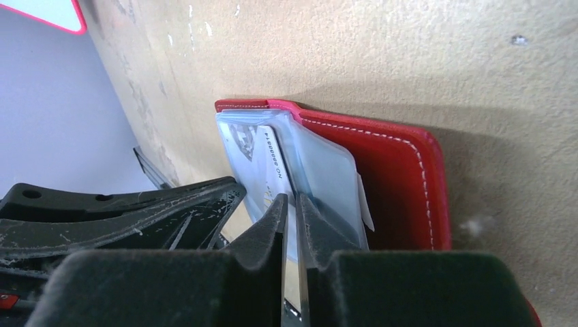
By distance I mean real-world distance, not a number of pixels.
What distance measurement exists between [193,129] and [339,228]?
0.643 feet

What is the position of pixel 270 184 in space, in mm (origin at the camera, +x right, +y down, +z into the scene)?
(-13, 8, 158)

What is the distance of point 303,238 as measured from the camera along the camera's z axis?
9.0cm

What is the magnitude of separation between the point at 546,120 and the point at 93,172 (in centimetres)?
74.1

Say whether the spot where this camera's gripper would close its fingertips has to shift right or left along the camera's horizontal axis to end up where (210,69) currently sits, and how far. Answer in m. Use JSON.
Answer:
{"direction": "left", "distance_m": 0.052}

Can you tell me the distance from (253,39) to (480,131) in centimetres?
10.5

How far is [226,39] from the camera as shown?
0.519ft

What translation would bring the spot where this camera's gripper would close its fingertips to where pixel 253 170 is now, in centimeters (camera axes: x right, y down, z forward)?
(-2.2, -1.4, 1.9)

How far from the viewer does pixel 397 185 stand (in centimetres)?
9.8

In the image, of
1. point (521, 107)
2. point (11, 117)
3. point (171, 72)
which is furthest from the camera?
point (11, 117)

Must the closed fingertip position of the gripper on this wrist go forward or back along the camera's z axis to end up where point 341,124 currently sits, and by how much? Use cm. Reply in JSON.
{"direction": "back", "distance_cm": 4.2}

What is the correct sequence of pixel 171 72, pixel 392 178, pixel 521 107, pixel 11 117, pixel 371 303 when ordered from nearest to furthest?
pixel 371 303
pixel 521 107
pixel 392 178
pixel 171 72
pixel 11 117

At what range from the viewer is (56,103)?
0.548 m

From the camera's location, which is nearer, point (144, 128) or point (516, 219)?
point (516, 219)

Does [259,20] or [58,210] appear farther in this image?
[58,210]

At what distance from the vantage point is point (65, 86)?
0.548 metres

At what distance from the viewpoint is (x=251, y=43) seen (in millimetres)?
142

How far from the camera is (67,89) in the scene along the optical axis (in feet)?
1.809

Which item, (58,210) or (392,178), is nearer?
(392,178)

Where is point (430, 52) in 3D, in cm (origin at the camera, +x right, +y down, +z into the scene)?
(3.6, -3.1, 7.9)

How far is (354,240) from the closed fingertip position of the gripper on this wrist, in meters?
0.044

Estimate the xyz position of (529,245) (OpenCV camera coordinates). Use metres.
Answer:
(0.064, 0.021, 0.080)

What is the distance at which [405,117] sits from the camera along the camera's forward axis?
0.307ft

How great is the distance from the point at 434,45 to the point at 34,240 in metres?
0.179

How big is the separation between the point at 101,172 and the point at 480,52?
0.730 m

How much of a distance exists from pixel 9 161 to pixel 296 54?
662 millimetres

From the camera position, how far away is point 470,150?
0.269ft
